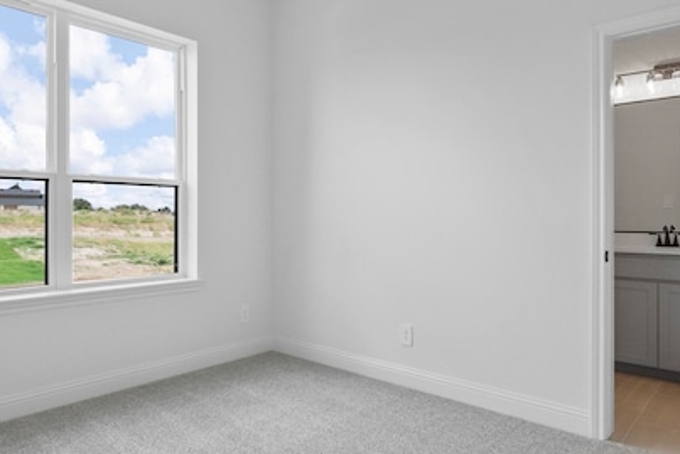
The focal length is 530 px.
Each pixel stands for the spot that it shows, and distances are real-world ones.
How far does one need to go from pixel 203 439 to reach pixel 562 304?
6.28 ft

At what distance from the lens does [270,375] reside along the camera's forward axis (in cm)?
357

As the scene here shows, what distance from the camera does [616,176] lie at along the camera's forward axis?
4428 mm

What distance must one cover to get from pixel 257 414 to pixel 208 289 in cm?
116

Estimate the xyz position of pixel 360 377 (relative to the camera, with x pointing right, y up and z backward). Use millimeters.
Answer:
(126, -1001, -3577)

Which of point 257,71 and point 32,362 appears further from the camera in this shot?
point 257,71

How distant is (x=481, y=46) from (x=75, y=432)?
2.98 meters

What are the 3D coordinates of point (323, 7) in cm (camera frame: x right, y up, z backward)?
(-13, 160, -380)

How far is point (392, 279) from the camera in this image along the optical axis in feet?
11.4

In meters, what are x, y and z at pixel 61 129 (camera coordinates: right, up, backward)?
(-1.65, 0.58, -3.01)

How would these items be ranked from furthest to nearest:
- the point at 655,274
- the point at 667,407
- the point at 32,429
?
1. the point at 655,274
2. the point at 667,407
3. the point at 32,429

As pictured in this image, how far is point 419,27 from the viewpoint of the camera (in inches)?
129

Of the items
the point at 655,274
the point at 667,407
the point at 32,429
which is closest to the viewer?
the point at 32,429

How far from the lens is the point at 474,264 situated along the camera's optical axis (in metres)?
3.09

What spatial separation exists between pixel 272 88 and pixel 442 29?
59.9 inches

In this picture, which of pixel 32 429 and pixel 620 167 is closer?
pixel 32 429

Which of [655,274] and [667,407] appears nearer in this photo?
[667,407]

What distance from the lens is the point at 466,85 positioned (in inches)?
121

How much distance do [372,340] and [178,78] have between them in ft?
7.47

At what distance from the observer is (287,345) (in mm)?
4112

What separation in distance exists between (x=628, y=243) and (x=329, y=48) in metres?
2.81

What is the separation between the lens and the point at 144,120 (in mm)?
3495

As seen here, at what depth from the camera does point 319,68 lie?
3.83 m
